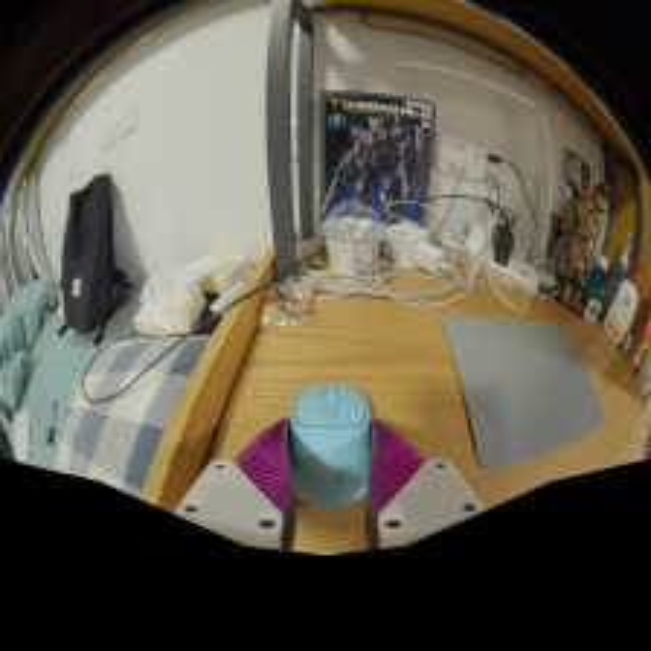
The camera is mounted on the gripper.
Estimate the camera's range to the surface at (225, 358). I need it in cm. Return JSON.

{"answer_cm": 22.7}

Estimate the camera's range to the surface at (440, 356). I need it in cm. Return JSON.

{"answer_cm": 26.4}

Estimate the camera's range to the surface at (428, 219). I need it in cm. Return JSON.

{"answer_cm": 46.8}

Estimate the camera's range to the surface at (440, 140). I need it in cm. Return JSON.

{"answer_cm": 36.4}

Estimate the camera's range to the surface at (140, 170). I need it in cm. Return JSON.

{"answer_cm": 44.1}

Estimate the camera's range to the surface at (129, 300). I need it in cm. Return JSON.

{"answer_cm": 60.5}

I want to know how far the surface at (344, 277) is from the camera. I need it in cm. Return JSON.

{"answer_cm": 36.9}

